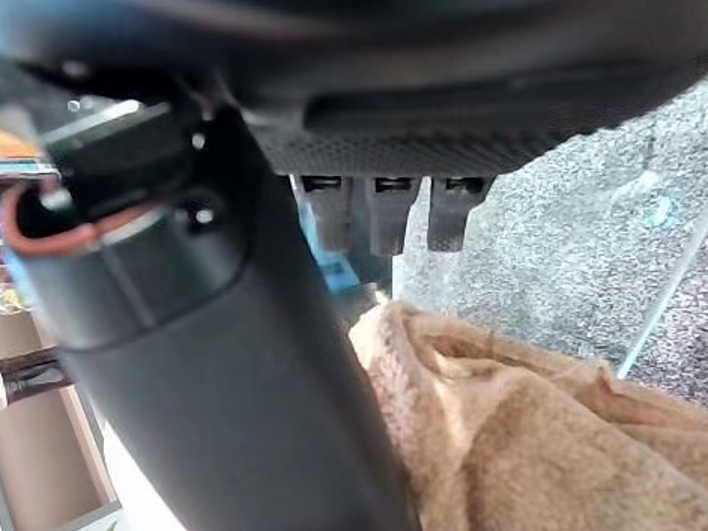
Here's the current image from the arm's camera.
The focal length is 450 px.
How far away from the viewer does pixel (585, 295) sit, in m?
Close to 0.550 m.

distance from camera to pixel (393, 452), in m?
0.097 m, roughly.

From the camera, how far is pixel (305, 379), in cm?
7.0 cm or so.

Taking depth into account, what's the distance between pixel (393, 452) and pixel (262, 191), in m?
Somewhere around 0.065 m.

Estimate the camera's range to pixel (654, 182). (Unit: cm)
The depth is 49.0 cm.

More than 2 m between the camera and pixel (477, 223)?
No.

